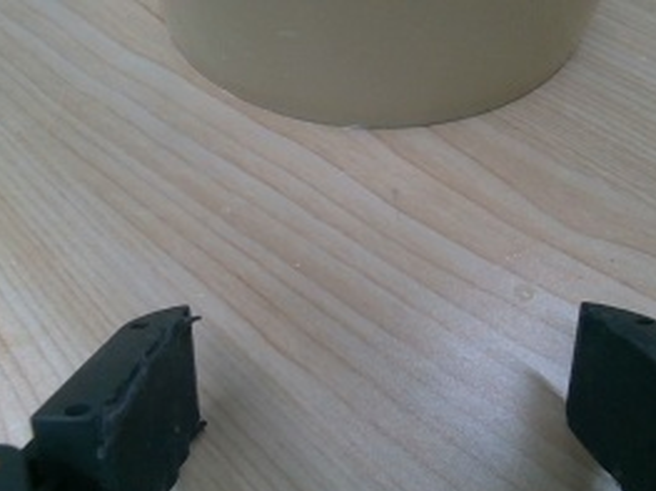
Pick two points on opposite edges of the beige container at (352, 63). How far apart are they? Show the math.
True size ≈ 10.1 cm
Edge pixels: (193, 63), (562, 63)
Size in pixels = 562 − 193 = 369 px
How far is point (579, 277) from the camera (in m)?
0.12
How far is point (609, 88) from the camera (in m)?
0.15
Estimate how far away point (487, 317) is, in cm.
11.5
